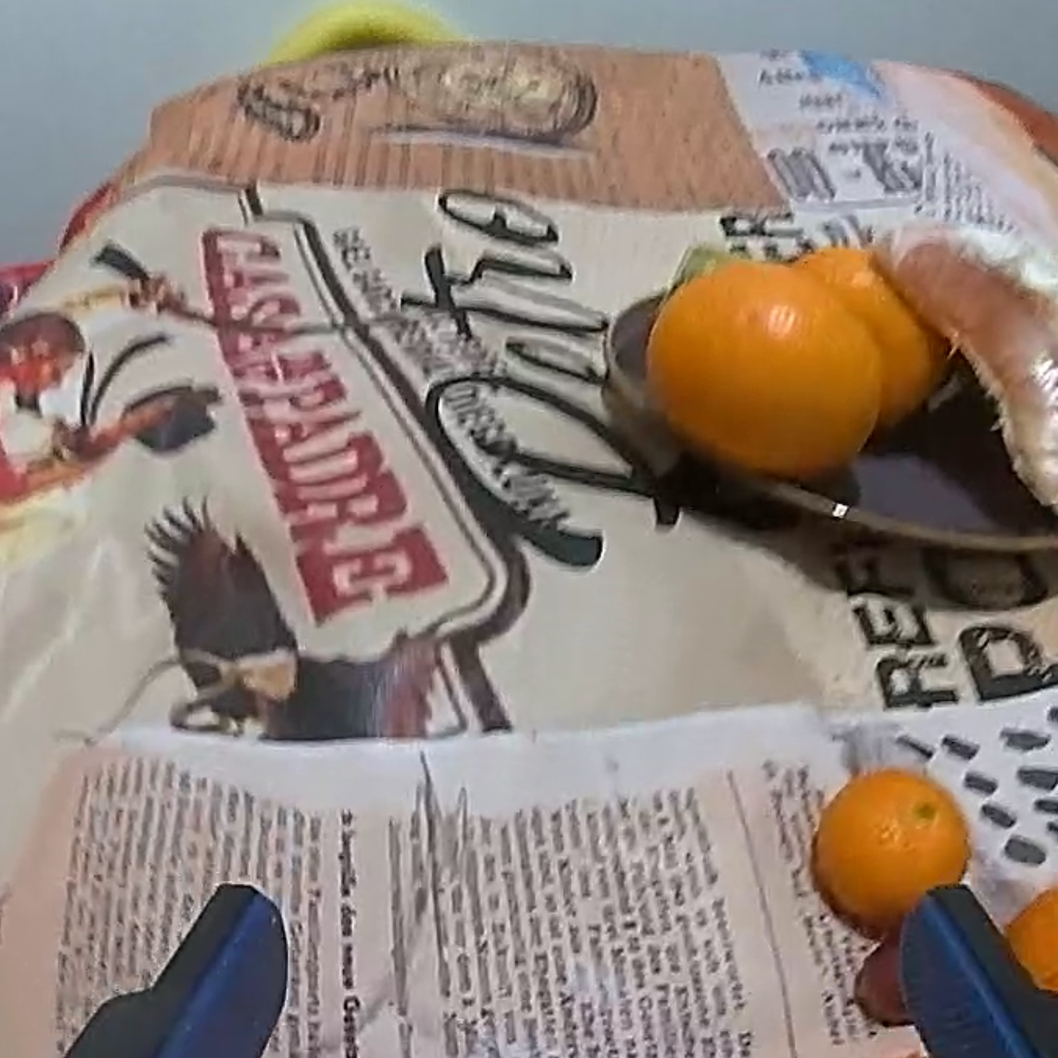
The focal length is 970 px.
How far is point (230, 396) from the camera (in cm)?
30.7
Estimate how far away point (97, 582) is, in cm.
24.5
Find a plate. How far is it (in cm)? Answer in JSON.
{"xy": [938, 479], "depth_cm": 30.3}
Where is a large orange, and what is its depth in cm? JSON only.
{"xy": [764, 373], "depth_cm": 23.6}
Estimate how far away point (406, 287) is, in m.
0.387
